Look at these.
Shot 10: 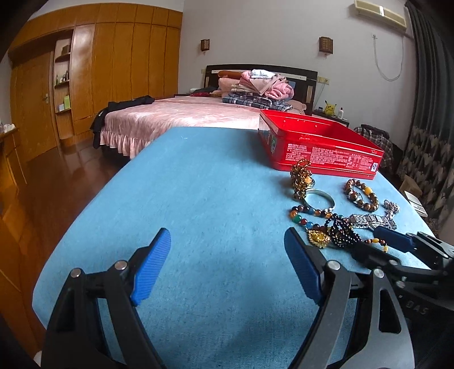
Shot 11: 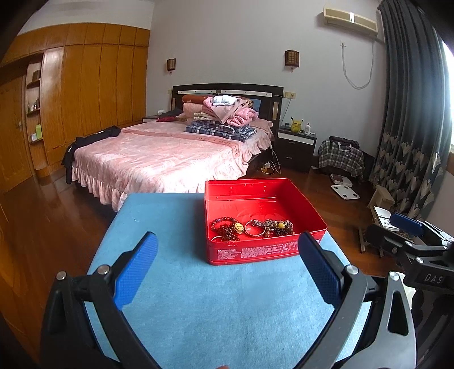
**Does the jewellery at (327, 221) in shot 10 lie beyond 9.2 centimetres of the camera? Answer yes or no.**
yes

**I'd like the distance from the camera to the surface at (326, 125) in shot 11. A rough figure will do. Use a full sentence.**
The surface at (326, 125) in shot 11 sits 202 centimetres from the camera.

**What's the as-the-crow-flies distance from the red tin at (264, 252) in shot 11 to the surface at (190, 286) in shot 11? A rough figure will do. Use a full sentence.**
Going straight from the red tin at (264, 252) in shot 11 to the surface at (190, 286) in shot 11 covers 15 centimetres.

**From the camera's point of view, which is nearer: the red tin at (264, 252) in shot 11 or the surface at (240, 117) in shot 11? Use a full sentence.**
Of the red tin at (264, 252) in shot 11 and the surface at (240, 117) in shot 11, the one in front from the camera's view is the red tin at (264, 252) in shot 11.

